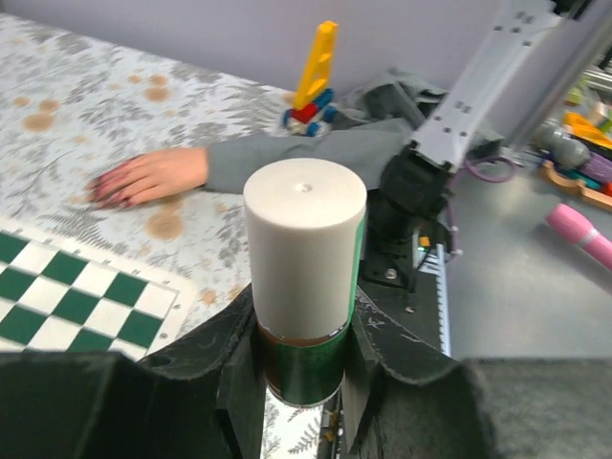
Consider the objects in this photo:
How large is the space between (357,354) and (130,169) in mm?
520

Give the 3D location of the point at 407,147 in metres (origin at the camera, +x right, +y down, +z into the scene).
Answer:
(0.121, -0.097, 0.486)

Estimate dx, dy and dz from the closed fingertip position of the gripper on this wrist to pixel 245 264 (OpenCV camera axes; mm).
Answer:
(-76, 24, 375)

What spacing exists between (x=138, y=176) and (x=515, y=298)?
54.4 centimetres

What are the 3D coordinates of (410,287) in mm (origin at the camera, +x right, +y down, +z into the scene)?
(138, 76, 540)

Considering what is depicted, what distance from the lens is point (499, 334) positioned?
53.4cm

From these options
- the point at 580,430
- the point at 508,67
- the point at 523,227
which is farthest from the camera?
the point at 523,227

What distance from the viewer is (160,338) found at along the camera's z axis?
1.454 ft

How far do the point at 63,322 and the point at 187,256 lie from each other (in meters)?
0.150

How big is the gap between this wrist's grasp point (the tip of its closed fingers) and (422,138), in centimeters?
37.6

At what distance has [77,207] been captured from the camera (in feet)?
1.721

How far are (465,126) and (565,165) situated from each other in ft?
1.450

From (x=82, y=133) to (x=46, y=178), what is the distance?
9.7 cm

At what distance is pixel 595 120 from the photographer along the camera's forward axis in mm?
909

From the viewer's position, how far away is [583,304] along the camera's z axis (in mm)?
595

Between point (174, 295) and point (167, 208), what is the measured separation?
131mm

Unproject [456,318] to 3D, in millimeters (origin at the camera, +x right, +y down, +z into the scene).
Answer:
(198, 117, 534)

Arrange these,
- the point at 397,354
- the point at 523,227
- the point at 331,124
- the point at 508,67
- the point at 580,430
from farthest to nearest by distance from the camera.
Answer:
the point at 331,124 > the point at 523,227 > the point at 508,67 > the point at 397,354 > the point at 580,430

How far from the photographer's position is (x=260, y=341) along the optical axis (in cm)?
10.6

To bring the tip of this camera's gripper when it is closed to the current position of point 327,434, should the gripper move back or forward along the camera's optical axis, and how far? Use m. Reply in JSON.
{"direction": "forward", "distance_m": 0.270}

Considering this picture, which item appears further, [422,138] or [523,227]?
[523,227]

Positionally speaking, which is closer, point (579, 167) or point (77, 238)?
point (77, 238)

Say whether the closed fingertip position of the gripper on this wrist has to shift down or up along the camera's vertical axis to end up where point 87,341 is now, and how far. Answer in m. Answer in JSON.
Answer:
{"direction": "down", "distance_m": 0.097}

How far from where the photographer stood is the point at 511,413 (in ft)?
0.102

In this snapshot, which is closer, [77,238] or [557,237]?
[77,238]

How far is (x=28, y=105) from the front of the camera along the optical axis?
617 mm

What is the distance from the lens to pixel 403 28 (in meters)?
0.690
